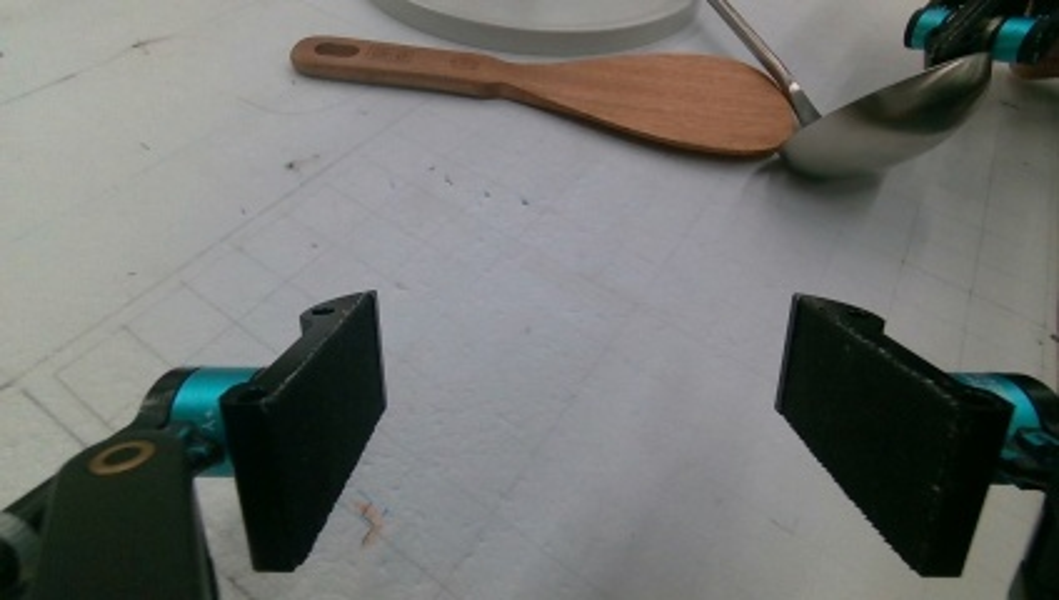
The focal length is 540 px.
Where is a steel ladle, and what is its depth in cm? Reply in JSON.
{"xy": [902, 118], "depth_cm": 19.1}
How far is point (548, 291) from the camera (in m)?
0.177
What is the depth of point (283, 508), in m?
0.070
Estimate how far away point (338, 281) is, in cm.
17.3
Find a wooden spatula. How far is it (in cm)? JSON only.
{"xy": [695, 103], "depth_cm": 23.9}
